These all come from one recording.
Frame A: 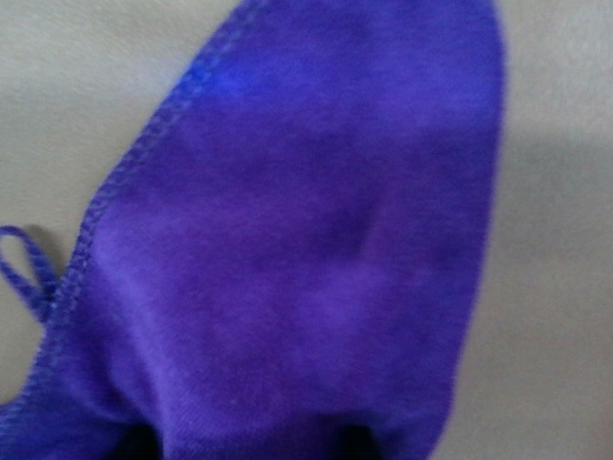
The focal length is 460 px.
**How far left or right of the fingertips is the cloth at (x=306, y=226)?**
Right: 0.016 meters.

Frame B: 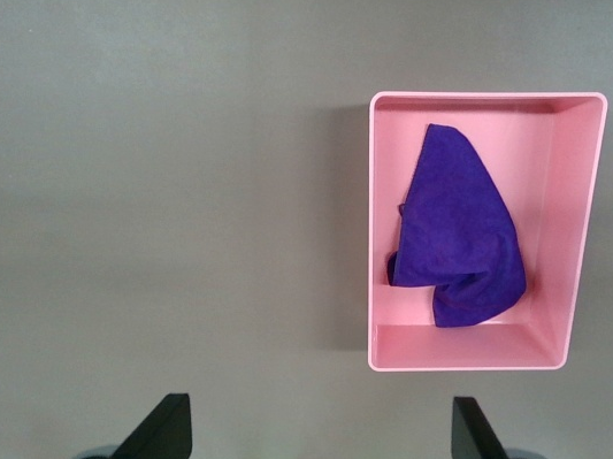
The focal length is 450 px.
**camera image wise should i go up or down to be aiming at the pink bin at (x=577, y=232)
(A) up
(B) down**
A

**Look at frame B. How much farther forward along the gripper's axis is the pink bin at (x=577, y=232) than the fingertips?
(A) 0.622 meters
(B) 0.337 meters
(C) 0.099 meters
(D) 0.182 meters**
B

